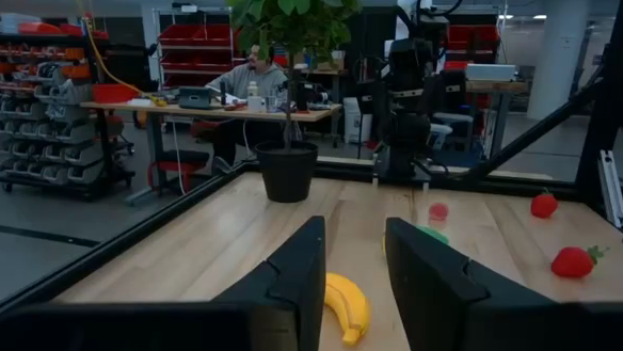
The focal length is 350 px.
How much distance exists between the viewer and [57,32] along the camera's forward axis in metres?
2.744

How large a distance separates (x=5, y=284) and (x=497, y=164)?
2329mm

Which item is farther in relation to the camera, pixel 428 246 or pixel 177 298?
pixel 177 298

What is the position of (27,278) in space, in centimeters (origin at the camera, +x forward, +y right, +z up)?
(186.3, -150.0, -54.7)

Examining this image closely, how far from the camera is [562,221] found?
0.587 meters

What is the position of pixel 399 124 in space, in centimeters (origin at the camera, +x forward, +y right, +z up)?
(69.4, 17.9, 10.4)

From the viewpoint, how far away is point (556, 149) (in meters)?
4.092

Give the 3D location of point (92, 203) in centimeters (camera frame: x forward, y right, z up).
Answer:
(285.1, -177.7, -22.6)

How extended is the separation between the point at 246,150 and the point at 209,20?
117.86 inches

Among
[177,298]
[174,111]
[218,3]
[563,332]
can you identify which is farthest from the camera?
[218,3]

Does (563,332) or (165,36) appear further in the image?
(165,36)

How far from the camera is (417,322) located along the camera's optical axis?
7.9 centimetres

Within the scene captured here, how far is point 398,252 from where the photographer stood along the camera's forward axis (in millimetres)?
91

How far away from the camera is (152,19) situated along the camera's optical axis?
16.191 feet

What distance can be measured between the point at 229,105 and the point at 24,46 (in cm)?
174.1

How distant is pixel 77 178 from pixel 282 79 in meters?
1.854

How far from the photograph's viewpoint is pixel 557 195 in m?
0.686

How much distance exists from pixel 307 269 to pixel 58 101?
10.686 ft

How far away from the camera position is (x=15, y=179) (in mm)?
2959

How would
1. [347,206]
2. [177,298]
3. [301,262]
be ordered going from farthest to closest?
[347,206] → [177,298] → [301,262]

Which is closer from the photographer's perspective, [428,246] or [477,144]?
[428,246]

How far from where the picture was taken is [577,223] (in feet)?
1.896

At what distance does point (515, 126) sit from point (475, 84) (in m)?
3.168
